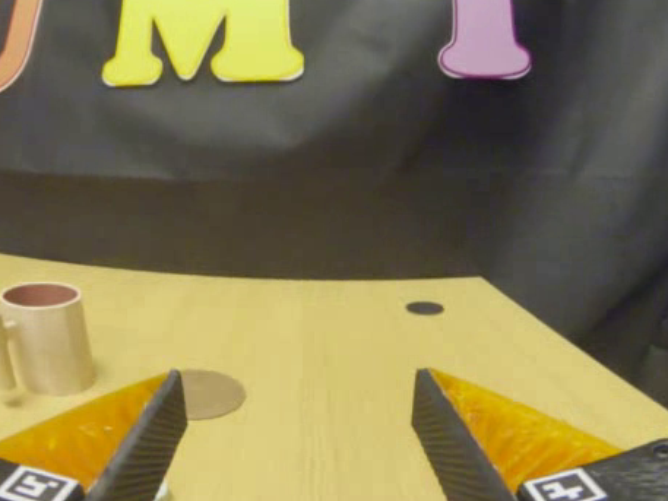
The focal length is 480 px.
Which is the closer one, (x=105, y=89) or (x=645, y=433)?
(x=645, y=433)

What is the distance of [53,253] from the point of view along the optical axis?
759 mm

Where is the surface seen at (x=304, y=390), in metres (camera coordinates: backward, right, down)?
(-0.419, -0.025, 0.149)

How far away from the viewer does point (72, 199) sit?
727mm

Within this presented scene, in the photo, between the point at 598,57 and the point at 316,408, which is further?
the point at 598,57

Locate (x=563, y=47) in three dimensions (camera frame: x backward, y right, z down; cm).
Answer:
(-63.0, 38.2, -35.3)

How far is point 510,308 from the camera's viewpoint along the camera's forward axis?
0.617 metres

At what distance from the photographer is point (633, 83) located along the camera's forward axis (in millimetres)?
634

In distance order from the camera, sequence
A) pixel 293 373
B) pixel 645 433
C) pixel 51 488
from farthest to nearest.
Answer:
pixel 293 373
pixel 645 433
pixel 51 488

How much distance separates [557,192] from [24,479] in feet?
2.543

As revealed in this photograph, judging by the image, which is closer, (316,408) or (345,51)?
(316,408)

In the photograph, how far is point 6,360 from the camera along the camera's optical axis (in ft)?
0.997

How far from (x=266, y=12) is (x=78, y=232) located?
0.539 metres

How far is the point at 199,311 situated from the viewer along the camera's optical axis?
1.956 ft

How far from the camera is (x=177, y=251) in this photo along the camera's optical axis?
2.467ft

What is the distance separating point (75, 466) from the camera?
0.303 ft

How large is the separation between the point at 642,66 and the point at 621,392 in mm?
619

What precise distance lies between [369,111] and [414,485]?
571 millimetres

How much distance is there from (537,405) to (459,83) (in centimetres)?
52.6

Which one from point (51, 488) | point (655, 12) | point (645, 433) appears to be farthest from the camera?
point (655, 12)

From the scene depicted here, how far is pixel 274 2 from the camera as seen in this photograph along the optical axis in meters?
0.638

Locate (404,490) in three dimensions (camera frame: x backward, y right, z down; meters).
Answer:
(-0.281, 0.049, 0.188)

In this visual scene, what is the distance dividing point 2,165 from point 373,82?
70.5 centimetres
